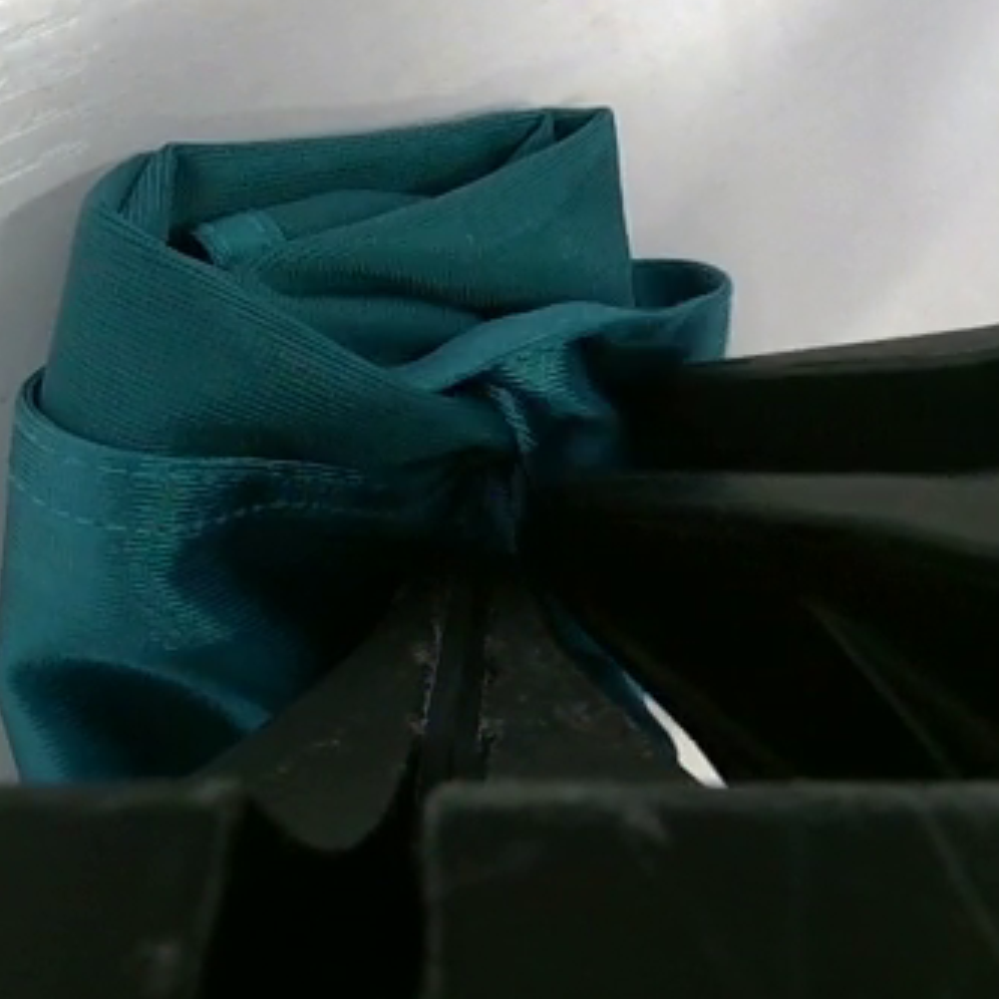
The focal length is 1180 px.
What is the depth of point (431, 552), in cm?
13.1
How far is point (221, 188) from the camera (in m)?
0.123
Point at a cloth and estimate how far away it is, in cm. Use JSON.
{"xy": [329, 344], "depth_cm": 11.4}
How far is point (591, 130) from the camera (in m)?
0.142
